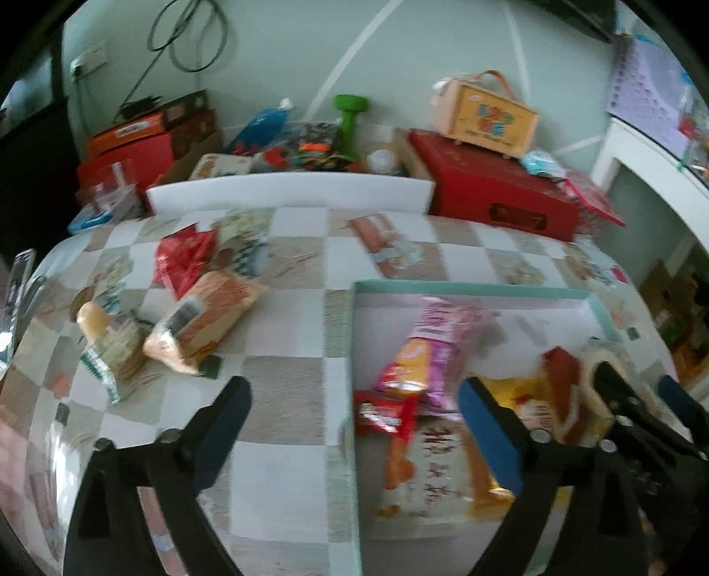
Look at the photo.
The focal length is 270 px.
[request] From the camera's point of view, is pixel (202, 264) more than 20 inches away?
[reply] Nope
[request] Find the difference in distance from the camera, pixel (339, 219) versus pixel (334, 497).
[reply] Around 6.3 inches
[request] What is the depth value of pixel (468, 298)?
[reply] Around 9.1 inches
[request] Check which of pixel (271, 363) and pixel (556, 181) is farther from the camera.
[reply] Pixel (556, 181)
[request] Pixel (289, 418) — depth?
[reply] Around 6.6 inches
